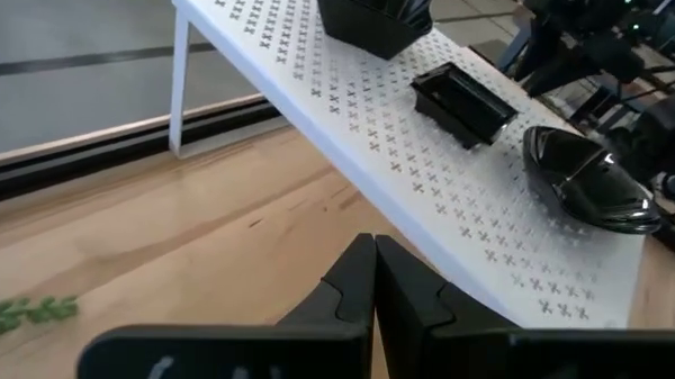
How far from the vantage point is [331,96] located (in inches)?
8.33

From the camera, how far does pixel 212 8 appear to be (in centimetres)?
22.9

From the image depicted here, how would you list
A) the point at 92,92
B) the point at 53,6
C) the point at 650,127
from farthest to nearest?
1. the point at 53,6
2. the point at 92,92
3. the point at 650,127

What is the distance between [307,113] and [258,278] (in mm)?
153

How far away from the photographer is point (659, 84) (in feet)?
4.107

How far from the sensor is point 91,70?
150.6 cm

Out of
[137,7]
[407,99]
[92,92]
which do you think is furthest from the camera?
[137,7]

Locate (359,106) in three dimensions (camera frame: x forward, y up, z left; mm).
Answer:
(216, 49, -13)

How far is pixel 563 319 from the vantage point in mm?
160

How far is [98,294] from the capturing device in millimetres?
242

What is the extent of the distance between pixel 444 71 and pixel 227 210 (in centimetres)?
20.9

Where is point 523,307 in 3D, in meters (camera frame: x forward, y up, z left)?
(0.157, -0.052, -0.082)

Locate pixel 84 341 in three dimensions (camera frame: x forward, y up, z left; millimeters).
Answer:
(222, -92, 153)

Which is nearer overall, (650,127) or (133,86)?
(650,127)

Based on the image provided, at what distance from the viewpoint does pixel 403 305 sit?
0.073m

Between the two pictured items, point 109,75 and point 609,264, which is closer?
point 609,264

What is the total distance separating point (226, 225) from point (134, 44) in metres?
1.776

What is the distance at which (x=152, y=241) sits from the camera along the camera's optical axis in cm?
27.8

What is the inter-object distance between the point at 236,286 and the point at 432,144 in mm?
178

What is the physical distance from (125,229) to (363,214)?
21.1 cm

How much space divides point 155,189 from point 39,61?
1.610 meters

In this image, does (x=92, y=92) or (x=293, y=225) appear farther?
(x=92, y=92)

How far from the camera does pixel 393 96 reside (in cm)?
24.0
